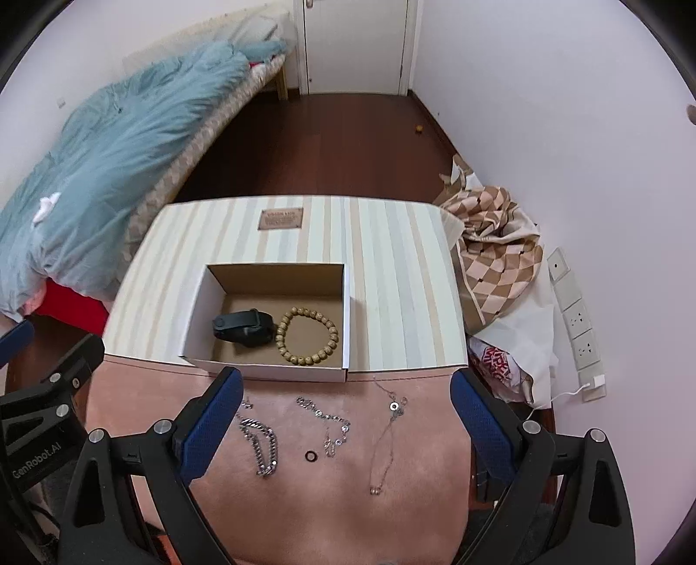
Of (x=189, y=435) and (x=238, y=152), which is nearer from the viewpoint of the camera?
(x=189, y=435)

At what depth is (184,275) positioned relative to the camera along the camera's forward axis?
374 mm

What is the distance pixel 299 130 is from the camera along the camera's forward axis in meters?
1.441

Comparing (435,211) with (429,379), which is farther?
(435,211)

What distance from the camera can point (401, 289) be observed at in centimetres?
36.5

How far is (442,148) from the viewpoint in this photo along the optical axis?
54.17 inches

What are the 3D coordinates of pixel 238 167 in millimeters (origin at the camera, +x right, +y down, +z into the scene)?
(-576, -684, 1242)

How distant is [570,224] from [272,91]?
2349mm

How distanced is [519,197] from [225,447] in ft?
3.472

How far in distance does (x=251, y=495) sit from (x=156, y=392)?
0.186 meters

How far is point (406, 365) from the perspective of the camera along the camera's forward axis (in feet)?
1.028

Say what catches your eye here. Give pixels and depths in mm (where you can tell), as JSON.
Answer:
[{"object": "open cardboard box", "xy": [266, 370], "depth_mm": 256}, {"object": "striped table", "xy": [392, 283], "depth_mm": 370}, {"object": "mat", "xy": [331, 500], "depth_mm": 233}, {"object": "curb chain", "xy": [261, 443]}, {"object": "beaded bracelet", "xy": [308, 336]}, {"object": "fitness band", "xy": [244, 327]}]

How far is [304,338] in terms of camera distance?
0.327 meters

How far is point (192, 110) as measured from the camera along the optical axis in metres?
0.576

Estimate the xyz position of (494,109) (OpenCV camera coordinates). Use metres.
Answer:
(0.610, -0.762, 0.776)

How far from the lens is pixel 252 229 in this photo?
1.374 ft

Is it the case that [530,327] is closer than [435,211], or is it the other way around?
[435,211]

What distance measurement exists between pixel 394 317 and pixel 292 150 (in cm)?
132.4
